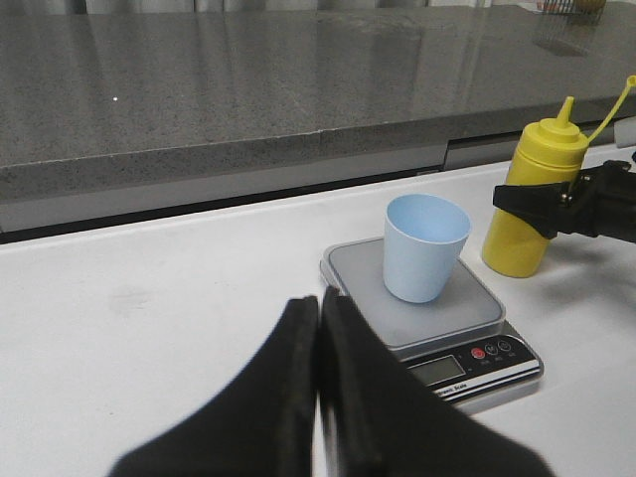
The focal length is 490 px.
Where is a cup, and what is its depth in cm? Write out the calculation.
Location: (427, 228)
Edges: (394, 295), (438, 197)
Size in the image = sqrt((438 - 394)**2 + (295 - 197)**2) = 107 px
Physical size ~ 10.0 cm
Distance from the camera = focal length * physical size / size in the image = 490 * 10.0 / 107 = 45.8 cm
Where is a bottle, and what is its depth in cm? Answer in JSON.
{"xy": [553, 146], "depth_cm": 45.6}
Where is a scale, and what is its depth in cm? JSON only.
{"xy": [455, 342], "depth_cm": 44.1}
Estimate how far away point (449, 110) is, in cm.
68.9
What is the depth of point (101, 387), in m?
0.407
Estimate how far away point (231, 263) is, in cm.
54.3
